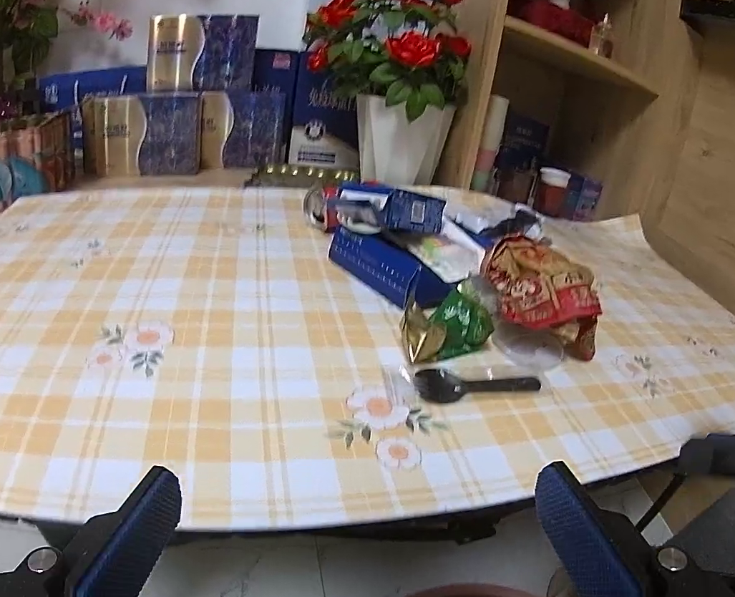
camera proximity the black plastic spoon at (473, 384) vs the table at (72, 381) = table
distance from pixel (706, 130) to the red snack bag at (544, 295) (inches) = 32
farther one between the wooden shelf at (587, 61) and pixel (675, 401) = wooden shelf at (587, 61)
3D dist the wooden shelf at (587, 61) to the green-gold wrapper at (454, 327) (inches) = 28
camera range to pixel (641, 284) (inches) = 24
